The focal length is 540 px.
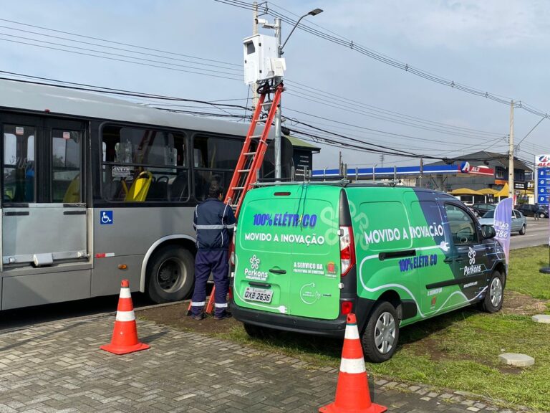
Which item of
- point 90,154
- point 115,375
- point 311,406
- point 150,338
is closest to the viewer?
point 311,406

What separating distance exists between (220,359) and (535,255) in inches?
599

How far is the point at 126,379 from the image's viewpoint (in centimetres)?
541

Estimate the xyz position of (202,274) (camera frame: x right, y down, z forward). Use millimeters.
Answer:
(-1074, 1011, 7973)

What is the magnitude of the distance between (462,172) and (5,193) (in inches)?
1877

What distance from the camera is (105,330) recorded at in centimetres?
743

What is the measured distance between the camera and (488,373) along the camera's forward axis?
18.1ft

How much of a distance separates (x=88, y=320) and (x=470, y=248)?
5703mm

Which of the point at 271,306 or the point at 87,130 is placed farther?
the point at 87,130

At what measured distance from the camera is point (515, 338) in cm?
699

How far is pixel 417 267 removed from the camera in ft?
21.3

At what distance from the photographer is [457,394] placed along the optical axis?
4.94 metres

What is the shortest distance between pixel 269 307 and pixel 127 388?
1.75 m

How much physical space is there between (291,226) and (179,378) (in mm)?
1987

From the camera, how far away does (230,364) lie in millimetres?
5922

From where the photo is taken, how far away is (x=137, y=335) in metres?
7.11

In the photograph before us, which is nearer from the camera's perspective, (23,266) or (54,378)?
(54,378)

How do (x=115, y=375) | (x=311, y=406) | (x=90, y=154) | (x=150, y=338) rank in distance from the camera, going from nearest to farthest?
(x=311, y=406)
(x=115, y=375)
(x=150, y=338)
(x=90, y=154)

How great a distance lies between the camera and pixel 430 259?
6.75 meters

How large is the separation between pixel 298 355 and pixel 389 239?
169cm

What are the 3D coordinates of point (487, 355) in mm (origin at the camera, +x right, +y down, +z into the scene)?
(2444, 1719, 6211)

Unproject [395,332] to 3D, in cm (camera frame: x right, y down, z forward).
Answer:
(136, 142, 608)

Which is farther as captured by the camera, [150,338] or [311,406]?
[150,338]
